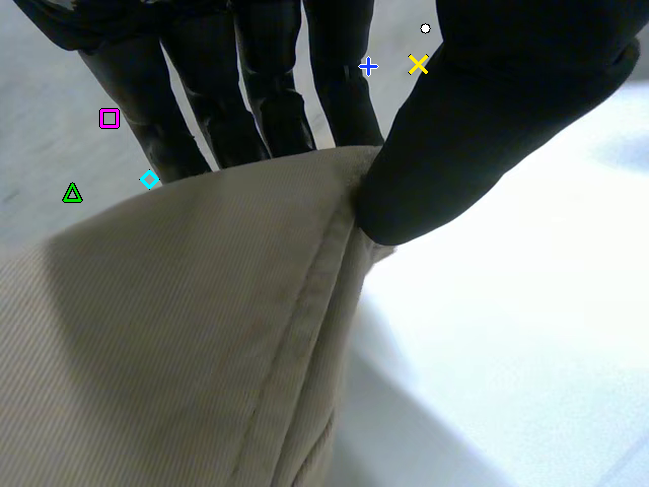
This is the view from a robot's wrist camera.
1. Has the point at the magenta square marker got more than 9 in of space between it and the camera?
yes
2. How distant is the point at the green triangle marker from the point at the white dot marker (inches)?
24.2
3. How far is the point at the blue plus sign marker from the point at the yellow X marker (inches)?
4.2
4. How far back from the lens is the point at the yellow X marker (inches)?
27.6
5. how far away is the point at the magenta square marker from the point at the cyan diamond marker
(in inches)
3.5
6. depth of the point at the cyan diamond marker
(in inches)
21.1
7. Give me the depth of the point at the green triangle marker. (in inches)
19.6
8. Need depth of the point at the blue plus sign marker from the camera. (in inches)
25.8
